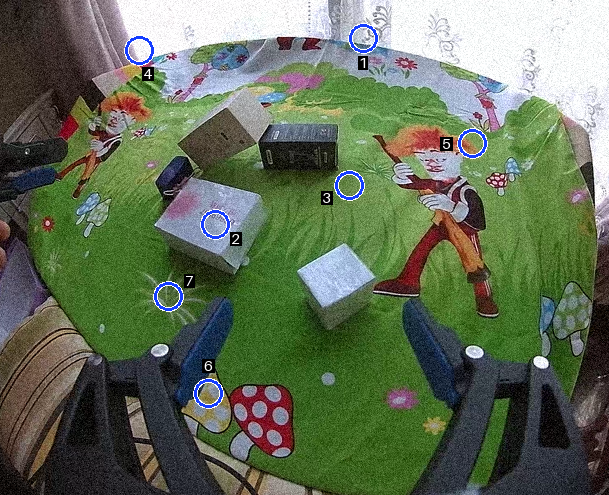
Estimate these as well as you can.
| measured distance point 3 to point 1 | 0.39 m |
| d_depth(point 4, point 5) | 0.20 m |
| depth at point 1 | 0.39 m |
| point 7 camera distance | 0.21 m |
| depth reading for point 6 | 0.17 m |
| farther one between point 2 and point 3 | point 3 |
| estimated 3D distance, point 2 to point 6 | 0.14 m |
